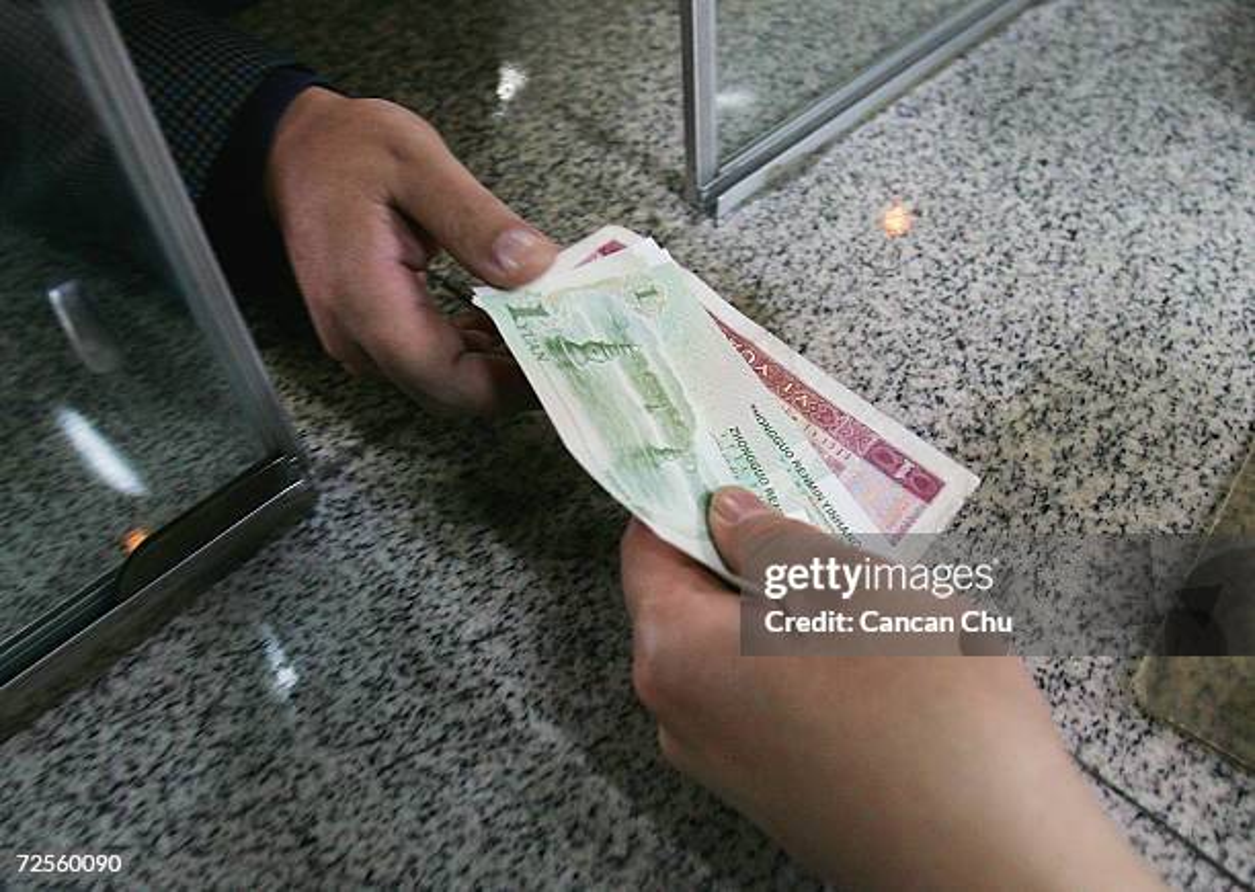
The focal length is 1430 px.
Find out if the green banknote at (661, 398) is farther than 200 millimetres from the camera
Yes.

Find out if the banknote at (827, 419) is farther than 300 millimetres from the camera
Yes.

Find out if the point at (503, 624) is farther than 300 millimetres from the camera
Yes.

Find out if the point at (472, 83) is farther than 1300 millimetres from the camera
No.

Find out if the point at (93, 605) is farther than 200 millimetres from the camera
Yes.

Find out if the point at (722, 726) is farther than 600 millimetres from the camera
No.

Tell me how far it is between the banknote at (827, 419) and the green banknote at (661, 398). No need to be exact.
54 millimetres.

